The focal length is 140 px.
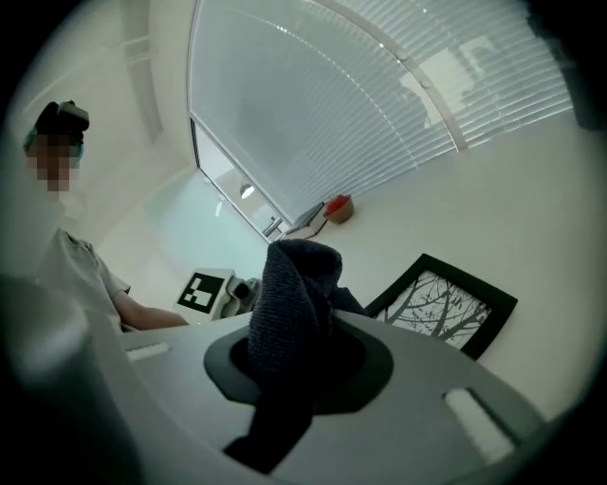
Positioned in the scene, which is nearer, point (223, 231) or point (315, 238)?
point (315, 238)

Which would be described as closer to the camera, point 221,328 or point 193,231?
point 221,328

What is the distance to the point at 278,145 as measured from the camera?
68.5 cm

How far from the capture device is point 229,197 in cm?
187.9

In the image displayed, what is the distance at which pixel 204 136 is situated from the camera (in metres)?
1.14

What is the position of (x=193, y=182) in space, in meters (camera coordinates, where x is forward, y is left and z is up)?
(1.641, 1.555, 0.794)

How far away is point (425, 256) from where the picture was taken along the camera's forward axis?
135mm

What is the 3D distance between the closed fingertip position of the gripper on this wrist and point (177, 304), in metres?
0.15

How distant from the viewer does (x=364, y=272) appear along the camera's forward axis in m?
0.22

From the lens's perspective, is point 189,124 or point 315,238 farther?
point 189,124

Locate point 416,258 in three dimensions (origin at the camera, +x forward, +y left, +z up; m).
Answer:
(0.160, -0.150, -0.026)

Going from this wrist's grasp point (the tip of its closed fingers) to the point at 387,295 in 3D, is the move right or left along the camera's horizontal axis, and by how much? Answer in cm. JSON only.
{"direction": "right", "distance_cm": 10.2}

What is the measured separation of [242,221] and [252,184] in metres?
0.99

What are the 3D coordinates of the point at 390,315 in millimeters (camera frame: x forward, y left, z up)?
(124, -90, -80)

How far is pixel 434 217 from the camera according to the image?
180 millimetres

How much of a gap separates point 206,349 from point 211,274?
0.15 meters

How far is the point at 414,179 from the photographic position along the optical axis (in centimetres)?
31.5

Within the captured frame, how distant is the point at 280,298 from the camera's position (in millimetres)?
62

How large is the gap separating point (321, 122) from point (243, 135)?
58.6cm

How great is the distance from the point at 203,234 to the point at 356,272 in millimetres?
1956

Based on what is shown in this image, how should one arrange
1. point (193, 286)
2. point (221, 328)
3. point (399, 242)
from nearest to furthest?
point (221, 328) → point (193, 286) → point (399, 242)

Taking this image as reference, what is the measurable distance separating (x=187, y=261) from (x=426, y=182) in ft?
7.03

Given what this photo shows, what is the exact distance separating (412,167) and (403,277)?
0.47 meters

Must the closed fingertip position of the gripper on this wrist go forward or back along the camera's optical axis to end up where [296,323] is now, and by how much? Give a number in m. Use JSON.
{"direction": "back", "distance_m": 0.048}

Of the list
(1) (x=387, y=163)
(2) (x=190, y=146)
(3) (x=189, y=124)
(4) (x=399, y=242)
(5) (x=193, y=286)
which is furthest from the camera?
(2) (x=190, y=146)

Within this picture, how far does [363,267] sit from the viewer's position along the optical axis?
0.742 feet

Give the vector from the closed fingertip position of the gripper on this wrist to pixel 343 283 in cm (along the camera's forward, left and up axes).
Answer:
(12.4, -7.5, -2.3)
